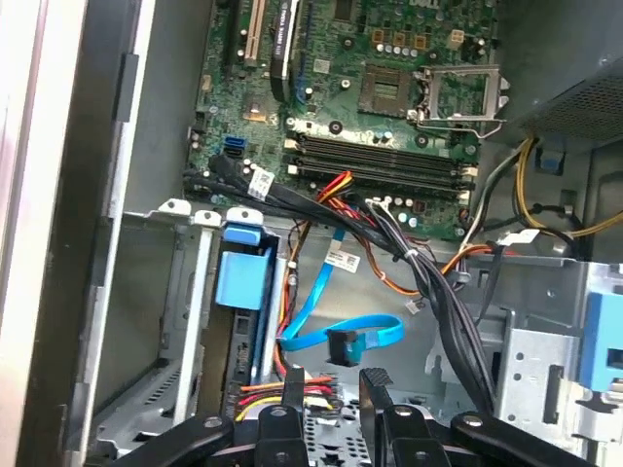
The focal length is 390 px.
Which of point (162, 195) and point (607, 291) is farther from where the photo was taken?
point (162, 195)

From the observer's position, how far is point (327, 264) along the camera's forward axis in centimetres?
28.9

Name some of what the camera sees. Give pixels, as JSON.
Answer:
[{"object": "light-blue flat data cable", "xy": [343, 343]}]

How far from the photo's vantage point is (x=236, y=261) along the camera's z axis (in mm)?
187

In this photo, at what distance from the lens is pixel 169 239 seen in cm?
32.2

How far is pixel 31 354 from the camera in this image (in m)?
0.167

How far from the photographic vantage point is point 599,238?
31.6cm

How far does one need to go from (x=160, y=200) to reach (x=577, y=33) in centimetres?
29.1

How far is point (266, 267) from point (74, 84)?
119mm

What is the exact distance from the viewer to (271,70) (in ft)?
0.865

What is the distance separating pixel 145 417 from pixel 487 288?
0.225 m

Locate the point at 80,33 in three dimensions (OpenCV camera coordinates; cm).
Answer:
(-10.0, -8.9, 16.7)

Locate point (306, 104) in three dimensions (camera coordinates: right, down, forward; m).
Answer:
(-0.003, -0.114, 0.329)

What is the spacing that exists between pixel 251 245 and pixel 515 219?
0.842 ft

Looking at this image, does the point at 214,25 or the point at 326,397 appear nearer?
the point at 326,397

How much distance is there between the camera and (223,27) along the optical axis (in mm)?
329

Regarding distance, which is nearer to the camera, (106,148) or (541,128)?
(106,148)

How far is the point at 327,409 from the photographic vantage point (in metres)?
0.206
